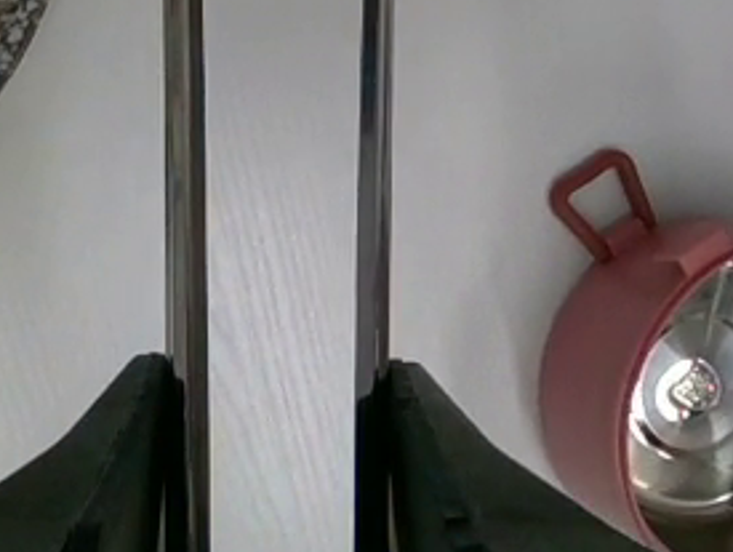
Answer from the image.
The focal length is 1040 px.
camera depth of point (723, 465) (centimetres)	46.3
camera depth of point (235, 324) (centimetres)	40.3
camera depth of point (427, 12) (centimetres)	40.6
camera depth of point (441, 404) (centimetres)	12.2
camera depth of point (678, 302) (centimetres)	38.2
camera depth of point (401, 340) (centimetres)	42.3
